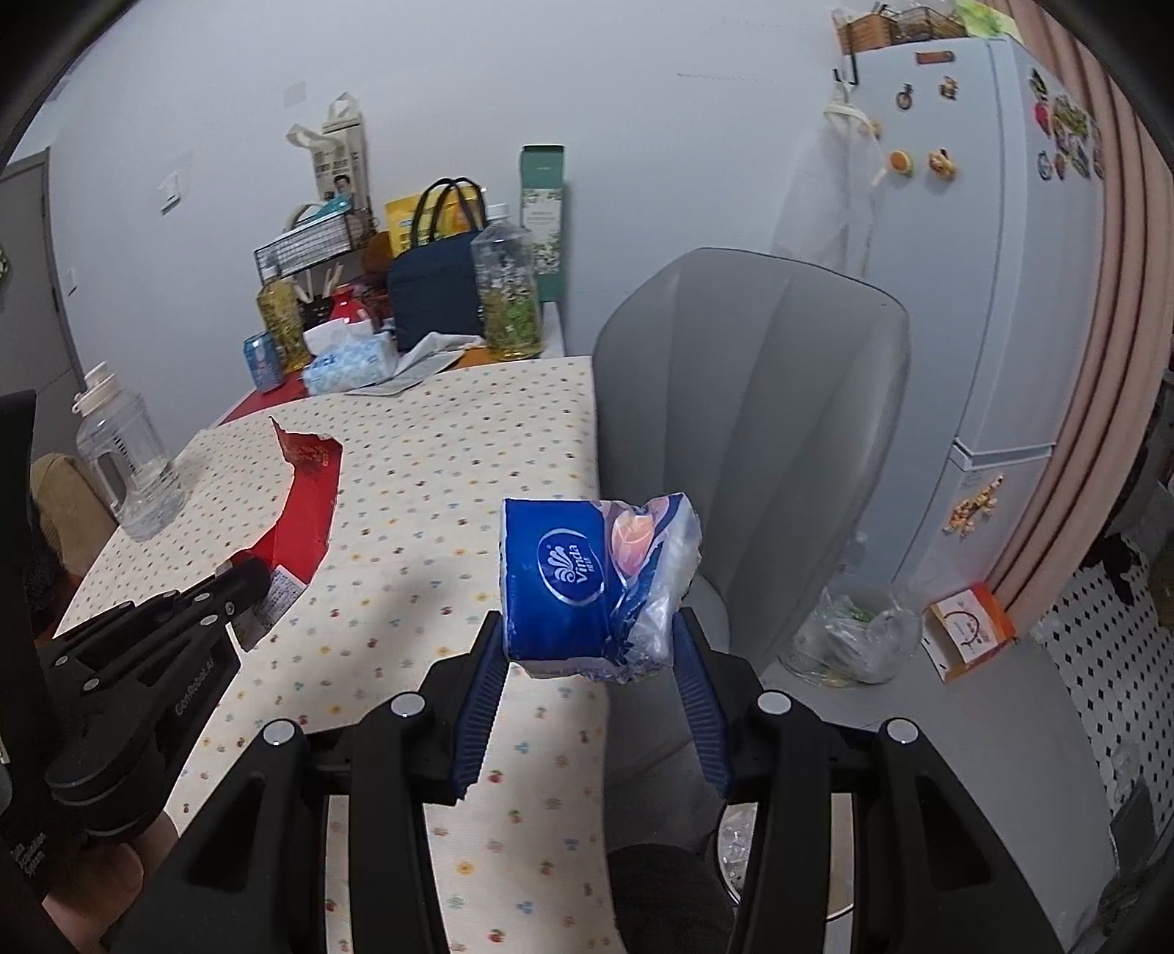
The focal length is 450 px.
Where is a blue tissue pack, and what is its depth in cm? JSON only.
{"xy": [596, 577], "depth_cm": 11.9}
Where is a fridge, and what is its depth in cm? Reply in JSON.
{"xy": [963, 478], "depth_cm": 66.5}
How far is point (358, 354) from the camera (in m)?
0.585
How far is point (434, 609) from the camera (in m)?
0.287
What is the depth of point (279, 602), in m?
0.165
